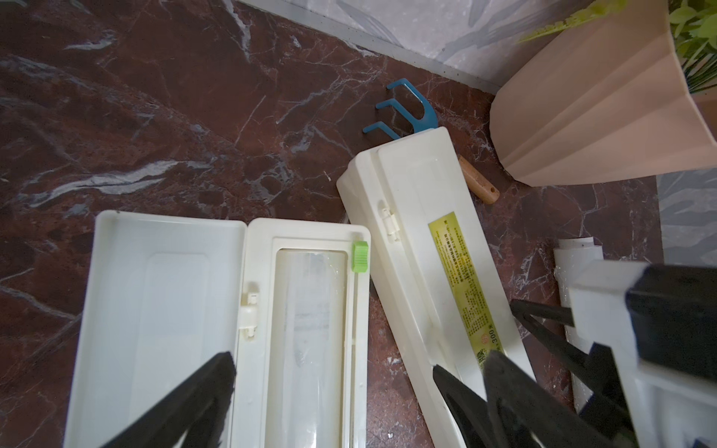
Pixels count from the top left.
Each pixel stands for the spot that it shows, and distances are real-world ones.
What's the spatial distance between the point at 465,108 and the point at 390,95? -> ~121 millimeters
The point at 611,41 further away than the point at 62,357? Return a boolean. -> True
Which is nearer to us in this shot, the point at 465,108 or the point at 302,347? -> The point at 302,347
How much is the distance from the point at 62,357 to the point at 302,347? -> ~182 millimeters
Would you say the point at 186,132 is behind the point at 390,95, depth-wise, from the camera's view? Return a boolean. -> False
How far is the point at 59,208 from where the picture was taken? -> ~195 millimeters
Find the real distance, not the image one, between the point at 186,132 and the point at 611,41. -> ~386 millimeters
